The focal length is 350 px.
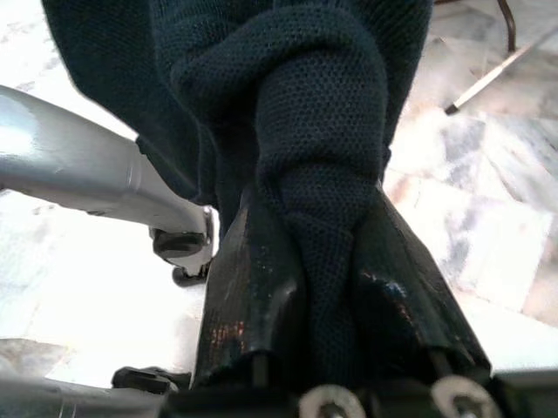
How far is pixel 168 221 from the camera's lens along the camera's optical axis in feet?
1.38

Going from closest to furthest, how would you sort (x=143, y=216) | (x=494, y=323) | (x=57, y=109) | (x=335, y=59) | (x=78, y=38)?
(x=335, y=59), (x=78, y=38), (x=57, y=109), (x=143, y=216), (x=494, y=323)

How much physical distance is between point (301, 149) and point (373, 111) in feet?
0.05

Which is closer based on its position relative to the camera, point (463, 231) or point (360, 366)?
point (360, 366)

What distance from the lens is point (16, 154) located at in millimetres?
253

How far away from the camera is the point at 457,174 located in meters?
0.93

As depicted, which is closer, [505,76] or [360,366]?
[360,366]

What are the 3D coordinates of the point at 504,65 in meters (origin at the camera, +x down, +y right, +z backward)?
(-0.357, 0.577, -0.889)

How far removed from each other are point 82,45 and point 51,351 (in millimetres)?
909

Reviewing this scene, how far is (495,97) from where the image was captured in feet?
3.35

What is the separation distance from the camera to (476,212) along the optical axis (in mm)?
885

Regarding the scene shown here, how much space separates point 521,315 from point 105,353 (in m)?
0.94

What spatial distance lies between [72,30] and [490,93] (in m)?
1.19

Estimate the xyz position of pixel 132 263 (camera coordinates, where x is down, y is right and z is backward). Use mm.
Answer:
(144, -359, -861)

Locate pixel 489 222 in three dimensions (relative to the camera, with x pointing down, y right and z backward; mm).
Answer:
(44, 529, -874)

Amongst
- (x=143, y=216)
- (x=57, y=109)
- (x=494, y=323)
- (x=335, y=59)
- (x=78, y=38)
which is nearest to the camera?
(x=335, y=59)

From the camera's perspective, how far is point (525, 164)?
0.93 metres

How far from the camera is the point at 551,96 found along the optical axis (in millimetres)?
1010

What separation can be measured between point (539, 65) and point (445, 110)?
1.124 ft

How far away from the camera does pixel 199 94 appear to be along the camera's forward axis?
6.9 centimetres

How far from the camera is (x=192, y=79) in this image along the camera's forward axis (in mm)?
68

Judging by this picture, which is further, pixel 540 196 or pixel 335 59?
pixel 540 196

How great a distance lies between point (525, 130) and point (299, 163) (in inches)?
45.54
